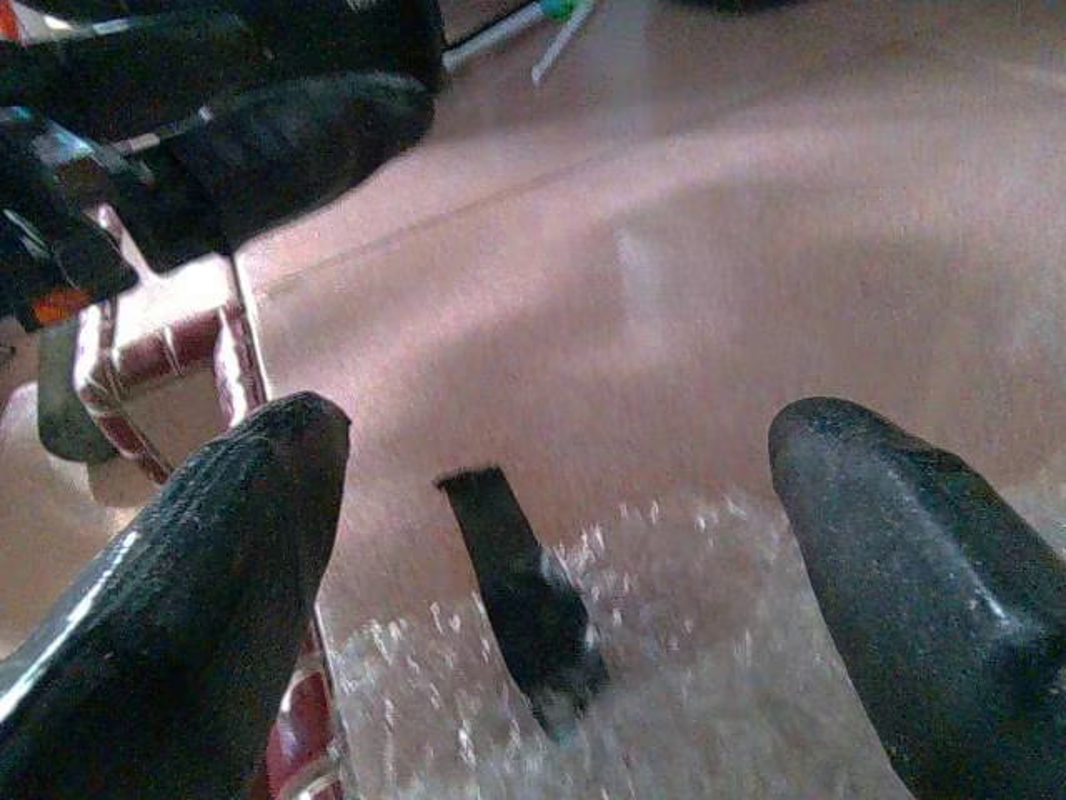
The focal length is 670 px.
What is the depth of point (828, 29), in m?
0.32
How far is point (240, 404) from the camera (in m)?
0.20
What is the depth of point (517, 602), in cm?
12.6
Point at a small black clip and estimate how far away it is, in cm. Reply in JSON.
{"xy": [520, 590], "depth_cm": 12.8}
